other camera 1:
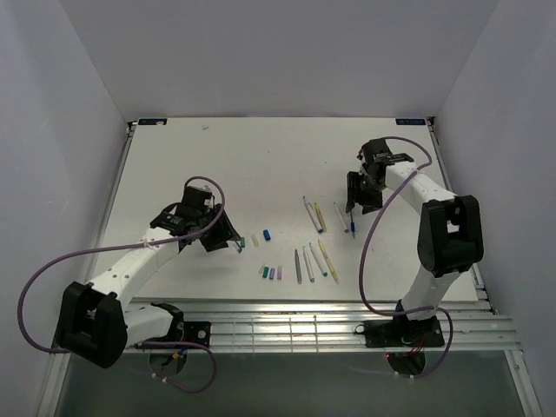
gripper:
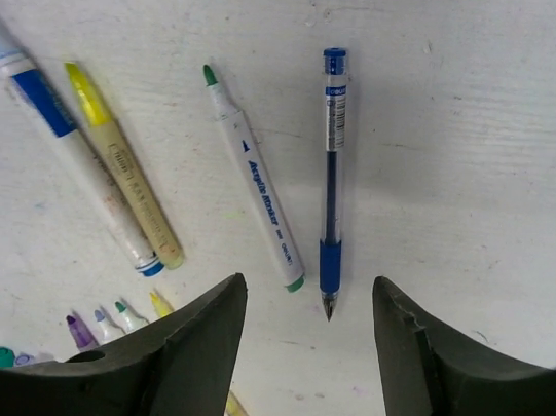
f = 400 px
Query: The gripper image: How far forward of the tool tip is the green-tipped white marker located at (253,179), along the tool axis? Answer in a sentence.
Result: Looking down the gripper's axis, the fingertips are behind the green-tipped white marker located at (253,179) by 2.0 inches.
